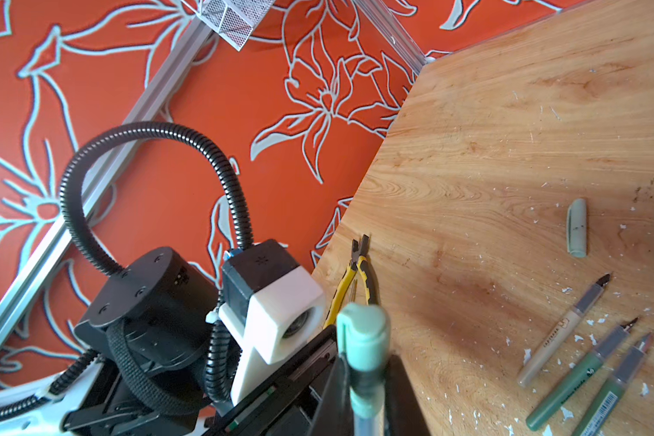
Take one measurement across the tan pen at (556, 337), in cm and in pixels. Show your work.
Actual size: about 12.4 cm
Edges: (518, 383), (610, 274)
Size in the image = sqrt((610 - 518)^2 + (383 - 274)^2) = 143 px
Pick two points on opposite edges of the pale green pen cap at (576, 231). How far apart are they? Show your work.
Actual size: about 5.9 cm
Edges: (576, 199), (576, 257)
Size in the image = 257 - 199 = 58 px
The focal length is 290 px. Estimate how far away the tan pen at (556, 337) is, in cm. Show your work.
Depth = focal length * actual size / size in the image = 290 * 12.4 / 143 = 25.1 cm
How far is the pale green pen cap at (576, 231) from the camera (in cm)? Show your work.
Depth = focal length * actual size / size in the image = 290 * 5.9 / 58 = 29.5 cm
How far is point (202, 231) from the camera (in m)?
0.596
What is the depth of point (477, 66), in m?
0.581
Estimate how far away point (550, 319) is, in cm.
28.3
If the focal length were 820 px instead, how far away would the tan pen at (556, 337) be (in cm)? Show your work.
Depth = focal length * actual size / size in the image = 820 * 12.4 / 143 = 71.1 cm
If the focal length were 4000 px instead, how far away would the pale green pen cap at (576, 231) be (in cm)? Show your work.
Depth = focal length * actual size / size in the image = 4000 * 5.9 / 58 = 406.9 cm
